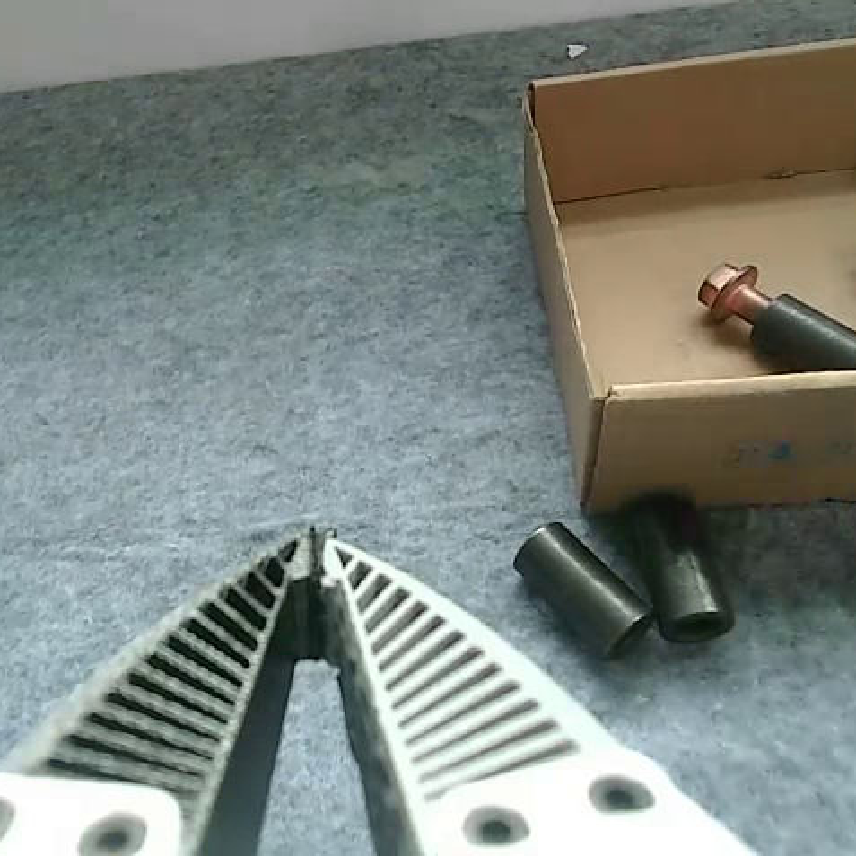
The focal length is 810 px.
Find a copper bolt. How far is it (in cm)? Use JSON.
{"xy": [727, 291], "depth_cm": 25.6}
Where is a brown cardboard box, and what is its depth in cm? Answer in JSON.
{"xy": [770, 160], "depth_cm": 30.5}
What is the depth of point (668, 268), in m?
0.289
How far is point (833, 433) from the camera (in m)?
0.197
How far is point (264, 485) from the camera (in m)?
0.257
